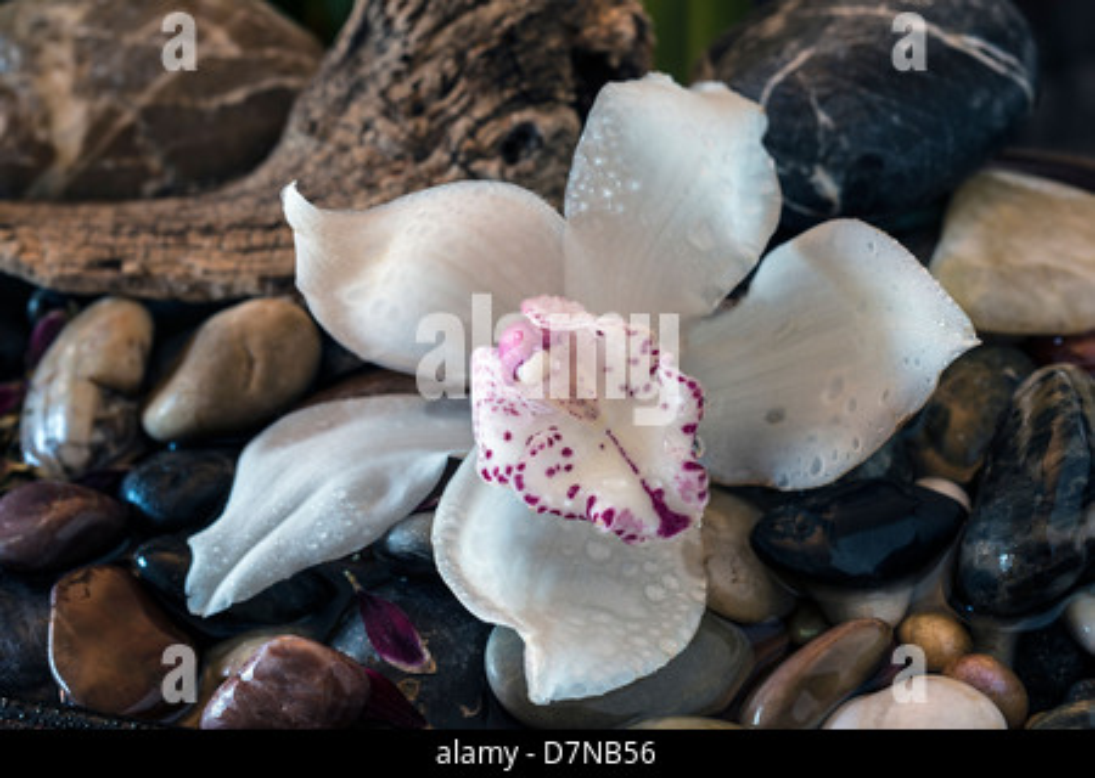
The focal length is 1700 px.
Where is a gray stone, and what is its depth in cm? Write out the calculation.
Position in the image: (967, 412)
Opposite edges: (925, 475), (1008, 346)
Size in pixels = √((1008 - 925)² + (475 - 346)²) = 153 px
Physical size ≈ 2.2 cm
Distance = focal length · physical size / size in pixels = 1700 · 2.2 / 153 = 24.4 cm
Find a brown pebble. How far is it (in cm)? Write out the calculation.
Position in the image: (290, 689)
Opposite edges: (205, 706), (368, 677)
Size in pixels = √((368 - 205)² + (706 - 677)²) = 166 px
Physical size ≈ 2.0 cm
Distance = focal length · physical size / size in pixels = 1700 · 2.0 / 166 = 20.5 cm
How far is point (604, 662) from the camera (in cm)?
20.4
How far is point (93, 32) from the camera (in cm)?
31.0
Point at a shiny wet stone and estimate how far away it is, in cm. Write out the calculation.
Position in the image: (641, 696)
Opposite edges: (495, 694), (750, 669)
Size in pixels = √((750 - 495)² + (694 - 669)²) = 256 px
Physical size ≈ 3.2 cm
Distance = focal length · physical size / size in pixels = 1700 · 3.2 / 256 = 21.2 cm
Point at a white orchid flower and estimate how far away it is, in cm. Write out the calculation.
Position in the image: (597, 460)
Opposite edges: (195, 555), (903, 249)
Size in pixels = √((903 - 195)² + (555 - 249)²) = 771 px
Physical size ≈ 10.3 cm
Distance = focal length · physical size / size in pixels = 1700 · 10.3 / 771 = 22.7 cm
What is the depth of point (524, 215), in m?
0.23
